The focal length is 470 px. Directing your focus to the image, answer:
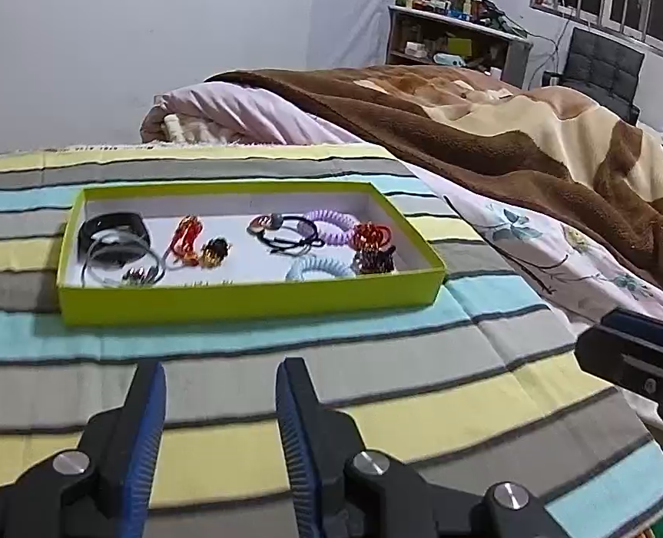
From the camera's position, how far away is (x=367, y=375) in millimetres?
298

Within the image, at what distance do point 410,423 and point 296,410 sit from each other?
0.190 meters

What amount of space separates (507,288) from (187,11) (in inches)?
58.00

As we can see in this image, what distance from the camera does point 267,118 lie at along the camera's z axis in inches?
29.85

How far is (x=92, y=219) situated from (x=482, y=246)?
0.370 meters

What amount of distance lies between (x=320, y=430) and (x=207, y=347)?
21.1 cm

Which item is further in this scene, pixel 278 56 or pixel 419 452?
pixel 278 56

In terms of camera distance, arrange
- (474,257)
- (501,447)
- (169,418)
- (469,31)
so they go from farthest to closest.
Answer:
(469,31), (474,257), (501,447), (169,418)

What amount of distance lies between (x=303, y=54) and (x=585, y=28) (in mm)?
1639

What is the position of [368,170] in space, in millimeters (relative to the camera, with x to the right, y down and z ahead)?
(48, -119, 575)

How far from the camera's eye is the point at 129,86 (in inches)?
53.67

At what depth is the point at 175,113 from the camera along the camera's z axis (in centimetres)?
81.4

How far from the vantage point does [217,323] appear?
1.016 ft

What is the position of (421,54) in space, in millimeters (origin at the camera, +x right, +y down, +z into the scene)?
(548, -1159, 2406)

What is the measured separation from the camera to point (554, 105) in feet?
2.950

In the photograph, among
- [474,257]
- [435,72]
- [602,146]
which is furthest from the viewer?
[435,72]

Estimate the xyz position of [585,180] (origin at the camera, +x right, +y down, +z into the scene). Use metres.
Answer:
(0.524, -0.165, 0.845)

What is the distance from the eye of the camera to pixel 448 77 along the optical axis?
1.418 metres

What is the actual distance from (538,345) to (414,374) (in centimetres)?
12.0

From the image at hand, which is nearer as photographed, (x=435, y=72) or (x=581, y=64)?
(x=435, y=72)

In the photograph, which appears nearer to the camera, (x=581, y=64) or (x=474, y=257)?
(x=474, y=257)

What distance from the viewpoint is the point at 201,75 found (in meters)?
1.576

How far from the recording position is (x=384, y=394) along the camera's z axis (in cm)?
28.8
